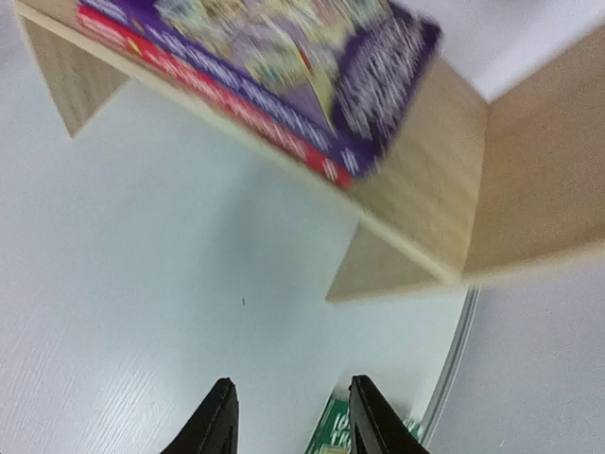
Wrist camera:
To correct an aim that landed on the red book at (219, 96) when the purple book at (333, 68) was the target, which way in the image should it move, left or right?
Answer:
right
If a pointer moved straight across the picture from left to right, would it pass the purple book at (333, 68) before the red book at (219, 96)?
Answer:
no
